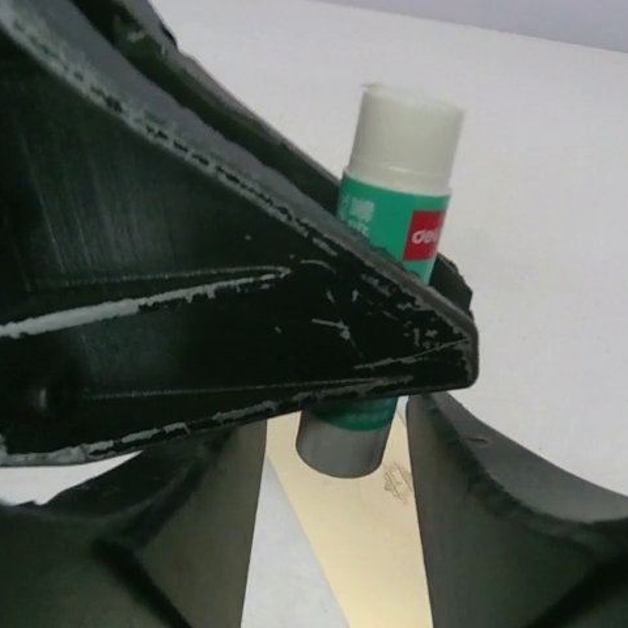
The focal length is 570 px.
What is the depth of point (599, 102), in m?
0.562
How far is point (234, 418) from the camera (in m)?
0.094
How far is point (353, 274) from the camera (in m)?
0.088
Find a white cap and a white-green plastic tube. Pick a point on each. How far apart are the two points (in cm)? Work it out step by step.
White cap: pixel (407, 130), depth ≈ 8.8 cm
White-green plastic tube: pixel (395, 190), depth ≈ 9.1 cm
Offset in the image plane ≈ 0.9 cm
Depth offset = 9.1 − 8.8 = 0.3 cm
Total distance = √(offset in the image plane² + depth offset²) = √(0.9² + 0.3²) = 0.9 cm
